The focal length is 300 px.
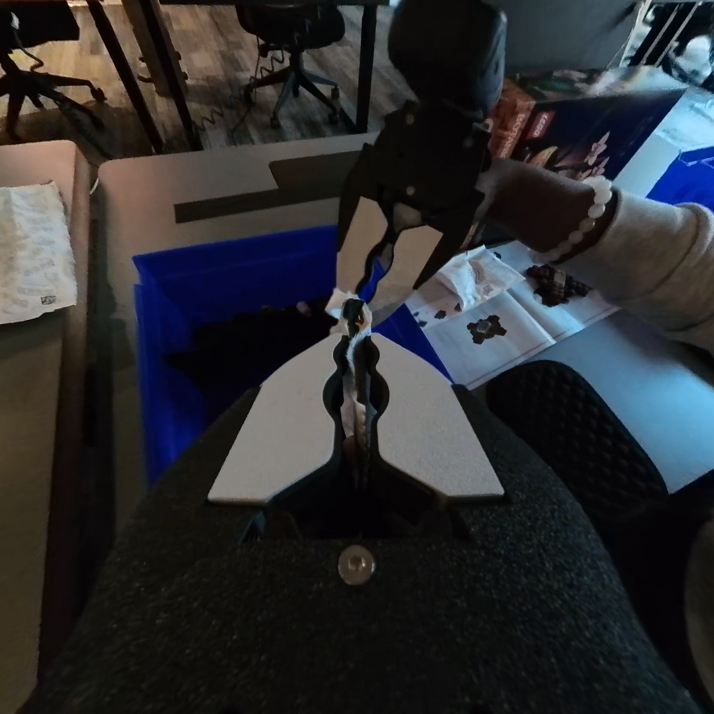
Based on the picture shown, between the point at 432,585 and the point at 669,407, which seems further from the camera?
the point at 669,407

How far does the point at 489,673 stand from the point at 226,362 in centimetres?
28.1

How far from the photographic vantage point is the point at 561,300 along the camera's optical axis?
0.430 meters

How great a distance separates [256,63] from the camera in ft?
7.856

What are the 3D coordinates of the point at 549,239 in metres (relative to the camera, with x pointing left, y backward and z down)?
(-0.169, -0.263, -0.103)

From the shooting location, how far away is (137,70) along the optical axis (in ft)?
7.153

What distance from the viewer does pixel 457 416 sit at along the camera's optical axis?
8.3 centimetres

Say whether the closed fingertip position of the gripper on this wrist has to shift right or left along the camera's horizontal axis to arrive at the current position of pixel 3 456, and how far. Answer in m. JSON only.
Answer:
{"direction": "left", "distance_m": 0.283}

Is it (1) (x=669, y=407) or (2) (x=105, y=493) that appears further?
(1) (x=669, y=407)

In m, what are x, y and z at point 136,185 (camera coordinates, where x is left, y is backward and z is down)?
(0.358, -0.486, -0.278)

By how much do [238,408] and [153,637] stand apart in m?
0.052

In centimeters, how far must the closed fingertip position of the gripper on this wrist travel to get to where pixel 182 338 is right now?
24.2

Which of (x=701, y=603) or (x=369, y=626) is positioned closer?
(x=369, y=626)

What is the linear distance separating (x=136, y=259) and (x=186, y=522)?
0.941 ft

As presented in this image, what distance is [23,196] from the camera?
15.11 inches

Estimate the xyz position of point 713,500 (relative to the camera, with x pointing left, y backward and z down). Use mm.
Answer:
(-374, -314, 151)

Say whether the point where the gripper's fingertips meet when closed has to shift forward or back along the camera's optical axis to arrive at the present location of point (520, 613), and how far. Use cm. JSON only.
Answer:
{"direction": "back", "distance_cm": 10.0}

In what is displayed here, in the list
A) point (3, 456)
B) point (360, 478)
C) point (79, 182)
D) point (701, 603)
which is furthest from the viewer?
point (79, 182)

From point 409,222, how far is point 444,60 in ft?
0.343

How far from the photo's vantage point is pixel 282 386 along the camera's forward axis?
0.096 metres

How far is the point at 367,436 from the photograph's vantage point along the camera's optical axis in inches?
4.88

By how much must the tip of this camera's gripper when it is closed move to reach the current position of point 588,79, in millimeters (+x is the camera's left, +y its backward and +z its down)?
(-269, -205, -315)

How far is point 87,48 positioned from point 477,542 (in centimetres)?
391.8

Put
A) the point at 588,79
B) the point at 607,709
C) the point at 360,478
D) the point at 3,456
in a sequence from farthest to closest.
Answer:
1. the point at 588,79
2. the point at 3,456
3. the point at 360,478
4. the point at 607,709

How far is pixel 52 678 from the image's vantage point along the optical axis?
4.2 centimetres

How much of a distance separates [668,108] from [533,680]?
0.619 metres

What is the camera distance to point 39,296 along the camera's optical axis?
0.299 m
